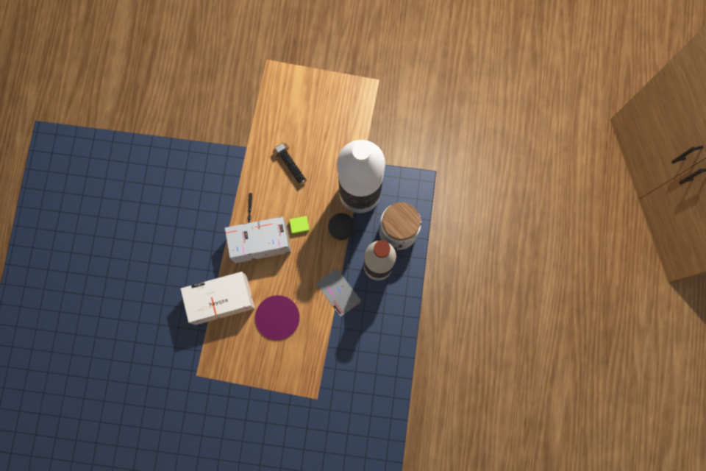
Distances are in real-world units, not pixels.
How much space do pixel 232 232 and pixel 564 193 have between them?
1308 millimetres

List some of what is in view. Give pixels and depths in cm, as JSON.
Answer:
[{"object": "bottle", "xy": [379, 260], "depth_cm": 142.2}, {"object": "jar", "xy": [400, 225], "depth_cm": 150.7}]

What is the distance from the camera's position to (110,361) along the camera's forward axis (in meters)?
1.57

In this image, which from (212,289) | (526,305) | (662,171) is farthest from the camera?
(526,305)

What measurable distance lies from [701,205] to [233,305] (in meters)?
1.32

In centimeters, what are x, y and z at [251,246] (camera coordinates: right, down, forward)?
(-20.4, 2.1, 154.0)

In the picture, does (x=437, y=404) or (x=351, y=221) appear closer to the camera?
(x=351, y=221)

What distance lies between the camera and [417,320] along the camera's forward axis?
5.213 feet

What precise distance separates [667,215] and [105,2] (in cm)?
193.2

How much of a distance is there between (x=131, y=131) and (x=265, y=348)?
1216mm

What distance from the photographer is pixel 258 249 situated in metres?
1.54

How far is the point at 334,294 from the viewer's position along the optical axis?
1597 mm

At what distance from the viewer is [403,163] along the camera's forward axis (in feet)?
8.15

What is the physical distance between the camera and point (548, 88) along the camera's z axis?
8.295 feet

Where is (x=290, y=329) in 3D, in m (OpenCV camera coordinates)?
(-0.128, 0.193, 1.582)

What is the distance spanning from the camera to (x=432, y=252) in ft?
7.98

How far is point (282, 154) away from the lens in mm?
1629

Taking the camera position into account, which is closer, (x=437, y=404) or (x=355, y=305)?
(x=355, y=305)
